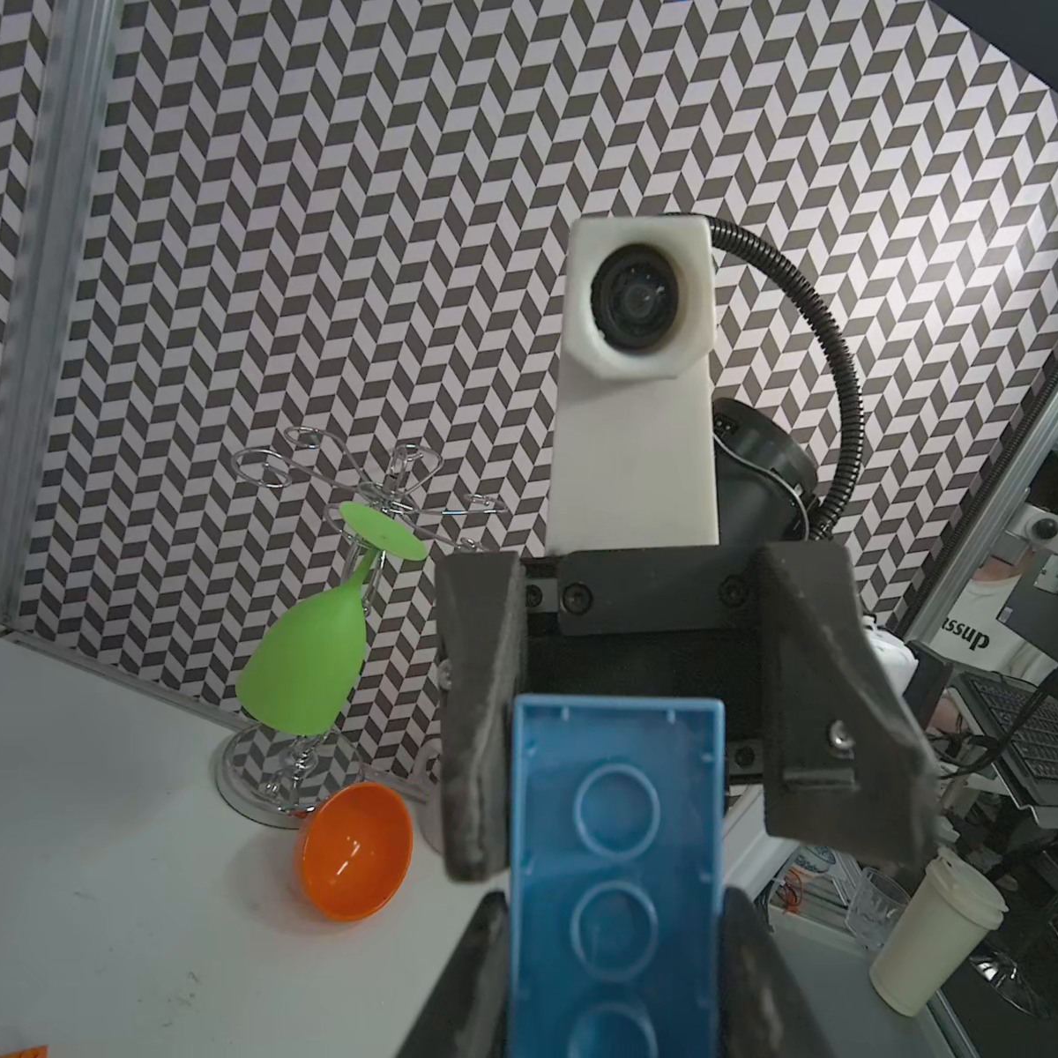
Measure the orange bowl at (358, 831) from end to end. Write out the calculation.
Physical span ≈ 10.3 cm
Endpoints: (316, 810), (396, 890)
Span in pixels = sqrt((396 - 316)^2 + (890 - 810)^2) = 113 px
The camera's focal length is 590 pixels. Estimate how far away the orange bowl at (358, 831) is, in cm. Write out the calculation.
Depth = focal length * physical span / span in pixels = 590 * 10.3 / 113 = 53.8 cm
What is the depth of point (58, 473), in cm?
67.0
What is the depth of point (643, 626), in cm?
15.0
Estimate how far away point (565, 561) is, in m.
0.153
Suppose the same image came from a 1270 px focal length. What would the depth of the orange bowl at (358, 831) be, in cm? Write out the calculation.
Depth = focal length * physical span / span in pixels = 1270 * 10.3 / 113 = 115.8 cm
